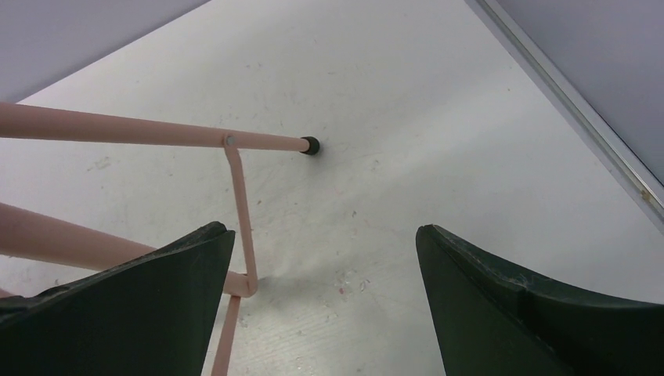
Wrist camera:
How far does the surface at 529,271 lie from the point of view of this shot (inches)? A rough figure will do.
4 inches.
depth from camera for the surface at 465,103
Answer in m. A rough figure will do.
0.35 meters.
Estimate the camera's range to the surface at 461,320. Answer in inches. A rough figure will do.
4 inches.
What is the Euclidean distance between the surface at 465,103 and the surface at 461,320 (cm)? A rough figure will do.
30 centimeters.
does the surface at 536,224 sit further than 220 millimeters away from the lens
Yes.
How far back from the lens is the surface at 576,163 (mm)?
303 millimeters.
